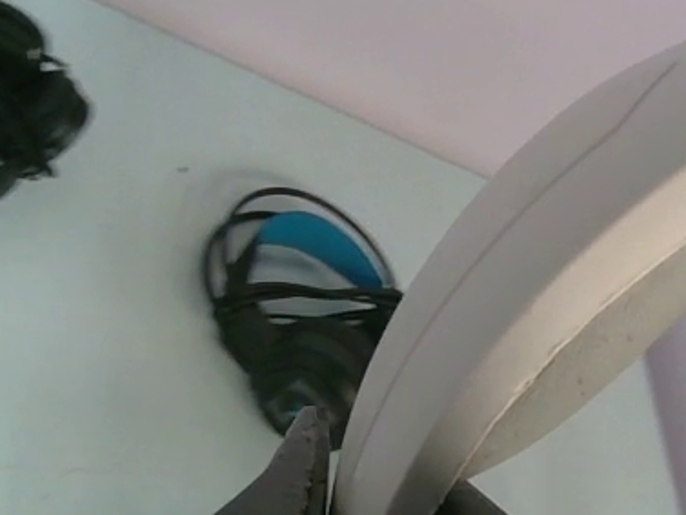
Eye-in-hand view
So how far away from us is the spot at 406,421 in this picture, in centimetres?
8.5
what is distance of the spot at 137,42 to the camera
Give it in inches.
26.9
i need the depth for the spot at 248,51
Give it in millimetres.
741
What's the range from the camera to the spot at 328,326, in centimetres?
55.7
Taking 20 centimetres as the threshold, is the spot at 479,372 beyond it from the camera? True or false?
False.
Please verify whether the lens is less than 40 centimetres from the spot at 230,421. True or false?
False.
